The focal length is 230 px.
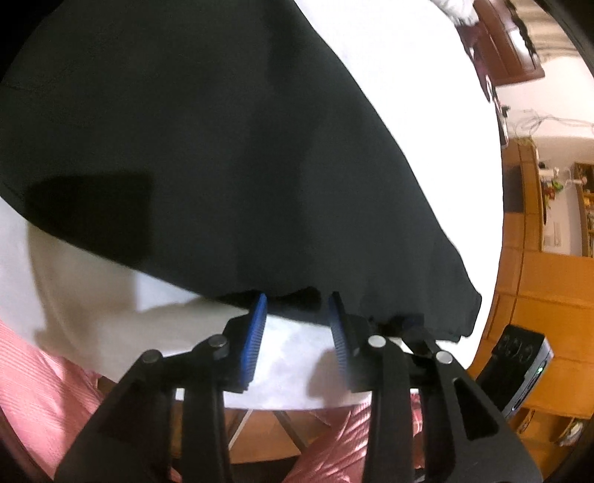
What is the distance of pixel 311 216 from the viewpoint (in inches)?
6.14

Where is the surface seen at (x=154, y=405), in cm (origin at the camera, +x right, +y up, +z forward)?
(-4.4, -4.9, 4.9)

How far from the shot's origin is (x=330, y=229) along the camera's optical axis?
0.164 metres

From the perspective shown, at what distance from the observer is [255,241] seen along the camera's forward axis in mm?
142

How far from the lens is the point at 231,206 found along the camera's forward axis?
13.3 cm

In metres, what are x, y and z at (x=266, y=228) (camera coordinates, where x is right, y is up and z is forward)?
(-0.019, 0.012, 0.143)

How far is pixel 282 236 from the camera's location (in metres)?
0.148

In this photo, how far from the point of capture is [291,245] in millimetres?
151

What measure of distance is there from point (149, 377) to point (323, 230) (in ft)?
0.448

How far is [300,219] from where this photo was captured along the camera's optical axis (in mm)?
152

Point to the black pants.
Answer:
[223,148]

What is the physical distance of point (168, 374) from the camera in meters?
0.061

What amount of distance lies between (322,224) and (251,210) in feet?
0.168
